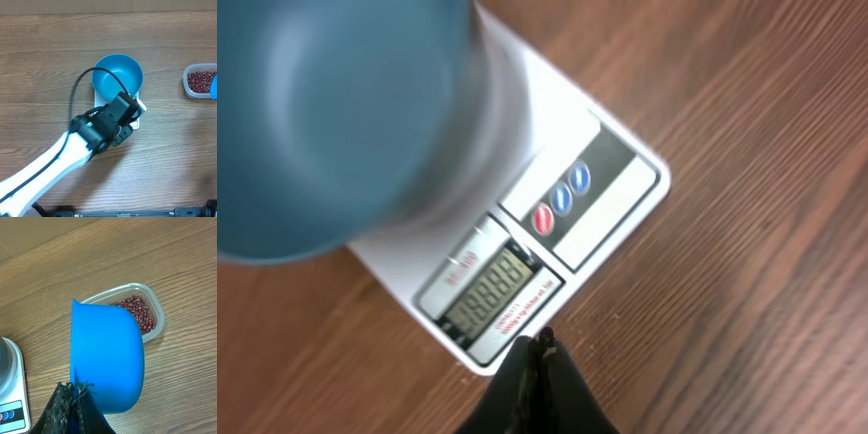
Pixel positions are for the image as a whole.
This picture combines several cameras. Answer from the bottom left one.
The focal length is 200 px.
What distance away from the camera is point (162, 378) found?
0.389m

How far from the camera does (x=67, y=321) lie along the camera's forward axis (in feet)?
1.504

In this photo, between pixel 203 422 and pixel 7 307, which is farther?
pixel 7 307

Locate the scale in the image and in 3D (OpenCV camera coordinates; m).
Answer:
[9,410], at (-0.205, 0.178, 0.382)

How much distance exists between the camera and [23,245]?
0.545 meters

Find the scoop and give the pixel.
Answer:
(106, 361)

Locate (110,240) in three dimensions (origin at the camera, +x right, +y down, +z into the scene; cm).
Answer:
(0.4, -22.5, 52.5)

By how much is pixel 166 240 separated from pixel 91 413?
0.513m

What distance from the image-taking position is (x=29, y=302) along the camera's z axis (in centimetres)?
49.2

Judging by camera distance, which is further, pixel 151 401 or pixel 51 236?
pixel 51 236

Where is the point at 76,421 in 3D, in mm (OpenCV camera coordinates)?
(-12, 37, 74)

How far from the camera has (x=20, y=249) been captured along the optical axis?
0.552 metres

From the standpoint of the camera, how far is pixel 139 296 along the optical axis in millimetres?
402

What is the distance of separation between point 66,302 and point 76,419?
16.75 inches

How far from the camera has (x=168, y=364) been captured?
0.396 metres

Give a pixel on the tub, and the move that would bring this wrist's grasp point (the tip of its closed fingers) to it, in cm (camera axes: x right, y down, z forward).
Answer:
(158,313), offset (10.1, -5.6, 26.9)

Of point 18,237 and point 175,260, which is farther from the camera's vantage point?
point 18,237

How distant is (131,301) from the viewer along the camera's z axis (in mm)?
407

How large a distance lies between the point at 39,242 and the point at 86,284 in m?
0.219

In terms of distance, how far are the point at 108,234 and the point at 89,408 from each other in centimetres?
53.9
